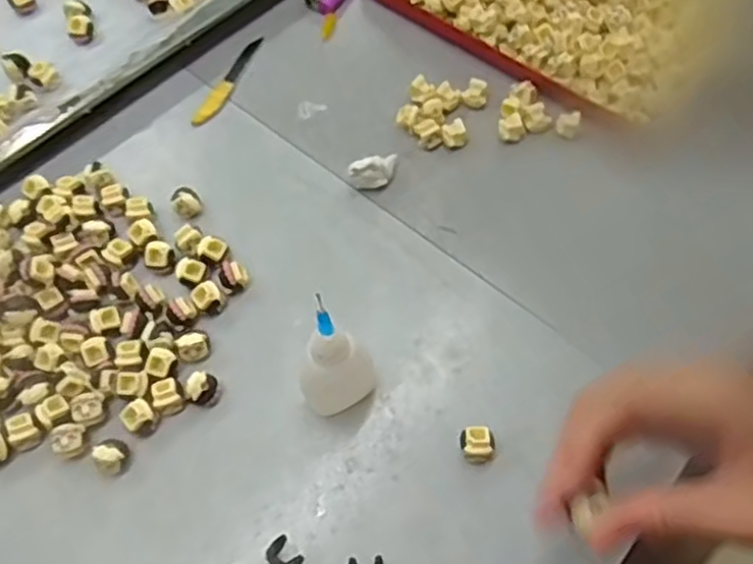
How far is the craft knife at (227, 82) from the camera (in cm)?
45.6
